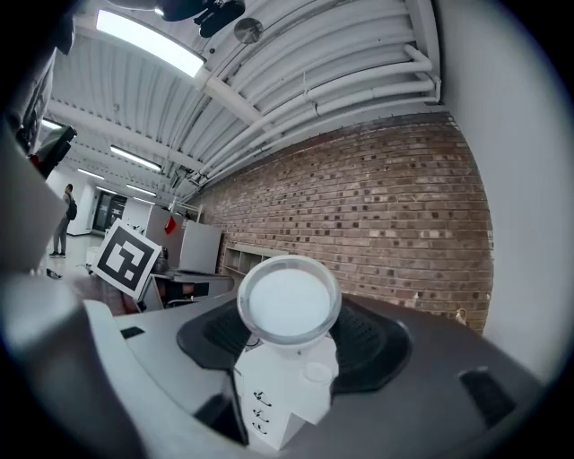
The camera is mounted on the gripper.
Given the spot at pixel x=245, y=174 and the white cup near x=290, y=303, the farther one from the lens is the spot at pixel x=245, y=174.
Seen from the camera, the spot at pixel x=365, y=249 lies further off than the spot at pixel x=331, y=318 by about 73 cm.
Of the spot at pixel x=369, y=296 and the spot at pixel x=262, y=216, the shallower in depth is the spot at pixel x=369, y=296.
